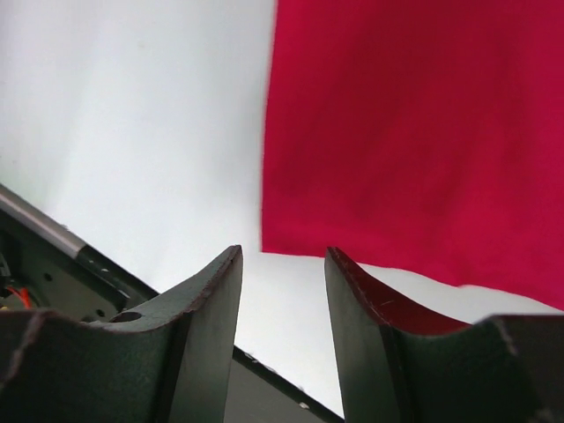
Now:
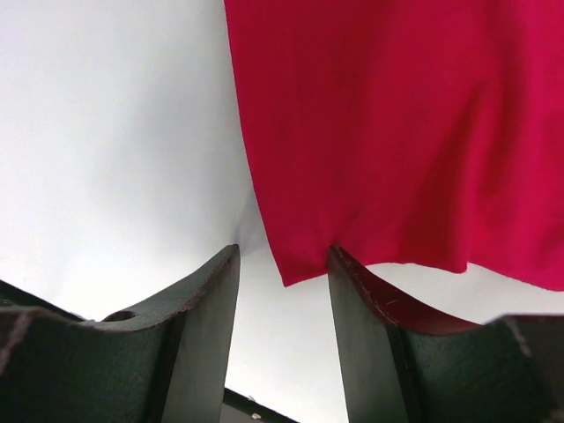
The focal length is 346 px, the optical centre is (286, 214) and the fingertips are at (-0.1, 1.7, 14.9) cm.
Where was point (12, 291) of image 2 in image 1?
[121, 272]
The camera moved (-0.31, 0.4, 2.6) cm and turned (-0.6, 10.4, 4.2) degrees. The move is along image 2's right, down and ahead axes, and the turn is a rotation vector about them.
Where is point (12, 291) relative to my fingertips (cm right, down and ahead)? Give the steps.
Match in image 1: (121, 272)
Lens distortion: small, but the point shifts too little to triangulate reliably
Depth ~ 16.7 cm
Right of the camera ~ -13.4 cm
Down from the camera ~ 3.8 cm
Offset = (right, down, depth) - fingertips = (-13.4, 3.8, 16.7) - (-0.1, 1.7, 14.9) = (-13.3, 2.1, 1.8) cm
Between the fingers? no
